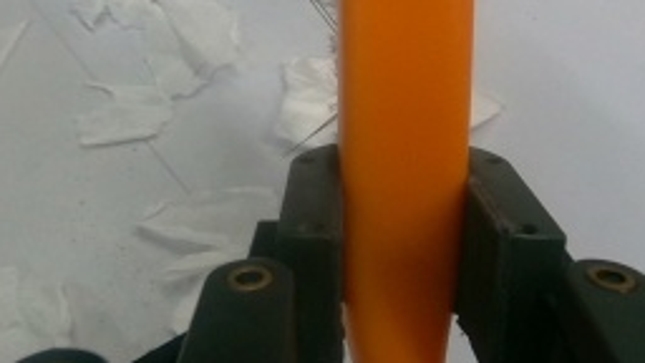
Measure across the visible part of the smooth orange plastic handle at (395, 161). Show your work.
Real size ≈ 2.0 cm
Endpoints: (343, 161), (467, 161)
Size in pixels = 467 - 343 = 124 px
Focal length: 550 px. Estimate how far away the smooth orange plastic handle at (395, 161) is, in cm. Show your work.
Depth = focal length * real size / size in pixels = 550 * 2.0 / 124 = 8.9 cm
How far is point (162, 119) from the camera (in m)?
0.247
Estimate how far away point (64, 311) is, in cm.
20.1
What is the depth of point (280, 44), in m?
0.274
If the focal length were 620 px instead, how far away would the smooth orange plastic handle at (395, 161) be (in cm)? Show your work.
Depth = focal length * real size / size in pixels = 620 * 2.0 / 124 = 10.0 cm
